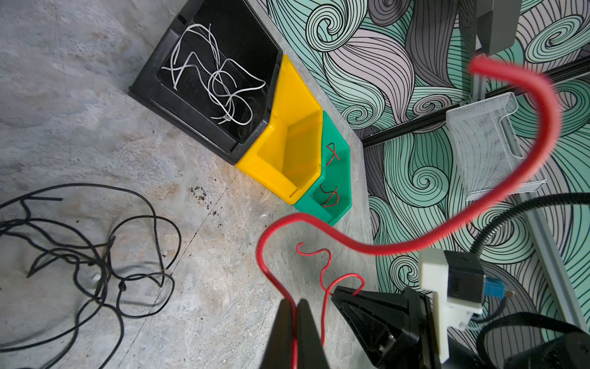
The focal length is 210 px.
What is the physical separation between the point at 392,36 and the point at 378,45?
36mm

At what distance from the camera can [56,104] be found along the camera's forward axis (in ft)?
0.541

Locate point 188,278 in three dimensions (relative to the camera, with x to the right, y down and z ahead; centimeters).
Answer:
(-10.7, 8.7, 21.8)

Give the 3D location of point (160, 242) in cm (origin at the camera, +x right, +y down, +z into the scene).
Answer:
(-12.8, 4.8, 20.4)

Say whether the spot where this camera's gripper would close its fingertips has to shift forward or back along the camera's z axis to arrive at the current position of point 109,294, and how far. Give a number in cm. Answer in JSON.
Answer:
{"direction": "forward", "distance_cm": 7.4}

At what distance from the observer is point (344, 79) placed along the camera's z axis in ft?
2.154

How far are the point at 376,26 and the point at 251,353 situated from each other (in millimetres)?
688

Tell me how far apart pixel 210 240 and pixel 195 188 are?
0.060 metres

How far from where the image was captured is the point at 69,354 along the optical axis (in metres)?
0.145

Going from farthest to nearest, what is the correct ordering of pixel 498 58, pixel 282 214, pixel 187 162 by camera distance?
1. pixel 498 58
2. pixel 282 214
3. pixel 187 162

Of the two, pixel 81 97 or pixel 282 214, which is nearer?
pixel 81 97

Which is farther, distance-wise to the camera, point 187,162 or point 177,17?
point 187,162

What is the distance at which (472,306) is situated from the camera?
17.6 cm

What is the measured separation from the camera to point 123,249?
18.0 cm

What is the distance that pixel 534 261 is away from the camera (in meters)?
0.533

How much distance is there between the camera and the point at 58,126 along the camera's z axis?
0.164 meters

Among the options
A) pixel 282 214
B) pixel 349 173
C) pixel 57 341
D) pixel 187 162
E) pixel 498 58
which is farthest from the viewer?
pixel 498 58

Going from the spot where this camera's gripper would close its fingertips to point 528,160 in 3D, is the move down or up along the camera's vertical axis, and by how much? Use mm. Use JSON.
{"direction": "up", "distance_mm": 61}

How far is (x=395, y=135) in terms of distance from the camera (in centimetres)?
83.2

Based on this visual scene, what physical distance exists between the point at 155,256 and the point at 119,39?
208mm

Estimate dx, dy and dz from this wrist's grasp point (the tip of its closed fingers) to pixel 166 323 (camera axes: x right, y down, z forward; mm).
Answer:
(-115, 67, 100)

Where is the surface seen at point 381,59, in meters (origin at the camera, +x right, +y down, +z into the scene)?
(0.264, -0.352, 0.597)

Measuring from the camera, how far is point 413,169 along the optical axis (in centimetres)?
76.8

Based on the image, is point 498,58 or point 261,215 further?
point 498,58

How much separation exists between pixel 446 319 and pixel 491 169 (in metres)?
0.591

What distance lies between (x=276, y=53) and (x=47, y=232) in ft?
1.010

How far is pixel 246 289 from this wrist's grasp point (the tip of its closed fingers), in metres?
0.200
